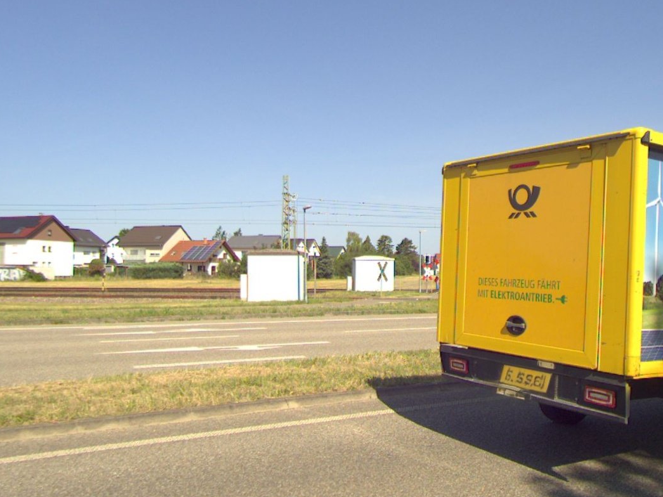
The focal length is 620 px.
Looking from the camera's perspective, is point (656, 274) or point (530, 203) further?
point (656, 274)

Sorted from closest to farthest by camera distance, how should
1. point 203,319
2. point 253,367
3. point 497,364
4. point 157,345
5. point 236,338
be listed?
point 497,364, point 253,367, point 157,345, point 236,338, point 203,319

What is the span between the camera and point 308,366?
29.9 feet

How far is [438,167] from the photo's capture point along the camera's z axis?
12.0 feet

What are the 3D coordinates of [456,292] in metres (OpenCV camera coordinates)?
(0.70, 0.24, 3.52)

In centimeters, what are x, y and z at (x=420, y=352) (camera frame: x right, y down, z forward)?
(53, 60, 373)

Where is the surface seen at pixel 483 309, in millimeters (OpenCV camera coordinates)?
(815, 313, 3353)

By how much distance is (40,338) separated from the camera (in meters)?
13.0

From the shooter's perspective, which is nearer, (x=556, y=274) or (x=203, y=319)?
(x=556, y=274)

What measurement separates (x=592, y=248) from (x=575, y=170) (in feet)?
1.50

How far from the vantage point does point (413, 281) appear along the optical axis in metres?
3.84

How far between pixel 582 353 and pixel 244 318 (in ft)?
52.1

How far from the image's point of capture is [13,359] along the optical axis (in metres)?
10.3

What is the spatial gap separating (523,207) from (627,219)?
92 centimetres

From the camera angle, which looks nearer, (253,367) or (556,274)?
(556,274)

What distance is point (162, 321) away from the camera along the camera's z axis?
17.9m

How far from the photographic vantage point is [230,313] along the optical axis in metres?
20.7

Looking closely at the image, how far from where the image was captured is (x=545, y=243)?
11.4ft

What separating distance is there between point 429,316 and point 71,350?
9692 millimetres

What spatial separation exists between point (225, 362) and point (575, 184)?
6739 millimetres

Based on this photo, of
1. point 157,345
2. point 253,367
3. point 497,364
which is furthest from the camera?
point 157,345

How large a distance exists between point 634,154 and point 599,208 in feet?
1.62

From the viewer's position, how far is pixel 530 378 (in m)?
3.38
